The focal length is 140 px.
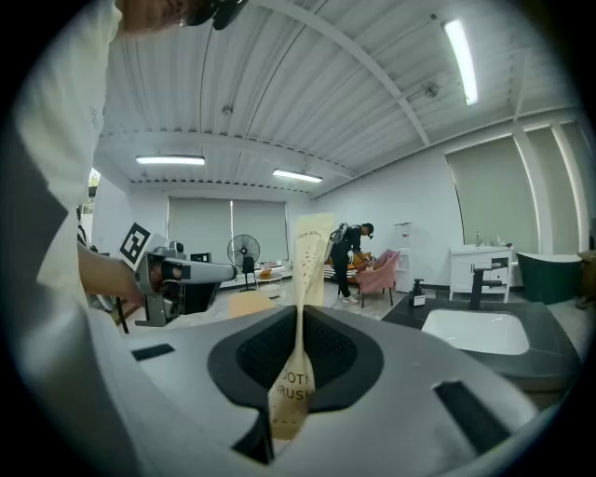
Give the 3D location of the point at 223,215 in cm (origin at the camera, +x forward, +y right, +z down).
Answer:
(381.6, -220.2, -53.8)

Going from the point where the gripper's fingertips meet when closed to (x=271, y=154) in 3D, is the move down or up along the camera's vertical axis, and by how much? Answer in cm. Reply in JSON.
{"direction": "up", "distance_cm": 149.0}

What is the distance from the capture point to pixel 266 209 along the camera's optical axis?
4.490 meters

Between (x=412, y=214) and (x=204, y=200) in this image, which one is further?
(x=204, y=200)

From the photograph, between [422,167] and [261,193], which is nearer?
[422,167]

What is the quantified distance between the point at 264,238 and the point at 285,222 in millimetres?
906

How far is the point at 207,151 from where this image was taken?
213.3cm

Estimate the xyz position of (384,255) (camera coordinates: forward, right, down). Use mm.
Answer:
(2467, 1654, 423)

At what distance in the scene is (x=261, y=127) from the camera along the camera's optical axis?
6.009 ft

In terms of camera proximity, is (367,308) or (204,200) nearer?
(367,308)

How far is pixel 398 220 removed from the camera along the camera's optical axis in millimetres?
2702

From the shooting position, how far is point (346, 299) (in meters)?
2.350

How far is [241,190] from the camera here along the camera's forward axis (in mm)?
3954

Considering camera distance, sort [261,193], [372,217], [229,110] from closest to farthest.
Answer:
1. [229,110]
2. [372,217]
3. [261,193]

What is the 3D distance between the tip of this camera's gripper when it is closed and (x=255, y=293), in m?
2.086

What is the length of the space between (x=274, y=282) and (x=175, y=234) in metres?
3.167

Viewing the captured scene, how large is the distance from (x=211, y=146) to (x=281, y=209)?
308.3 cm

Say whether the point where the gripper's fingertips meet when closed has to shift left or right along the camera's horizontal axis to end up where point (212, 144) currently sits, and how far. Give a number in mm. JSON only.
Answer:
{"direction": "left", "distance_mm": 1355}

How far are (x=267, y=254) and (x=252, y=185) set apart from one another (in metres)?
2.233

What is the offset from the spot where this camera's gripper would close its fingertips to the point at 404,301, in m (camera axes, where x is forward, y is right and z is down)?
(0.527, 0.600, 0.326)

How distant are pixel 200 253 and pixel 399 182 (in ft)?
14.843

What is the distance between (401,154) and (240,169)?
3590 mm

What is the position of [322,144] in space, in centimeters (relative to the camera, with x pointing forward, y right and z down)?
(239.8, 45.2, -170.2)

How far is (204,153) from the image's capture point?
7.122 feet

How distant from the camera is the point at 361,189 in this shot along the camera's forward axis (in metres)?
3.473

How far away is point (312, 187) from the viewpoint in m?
4.662

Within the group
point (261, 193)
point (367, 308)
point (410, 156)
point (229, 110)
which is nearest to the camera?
point (229, 110)
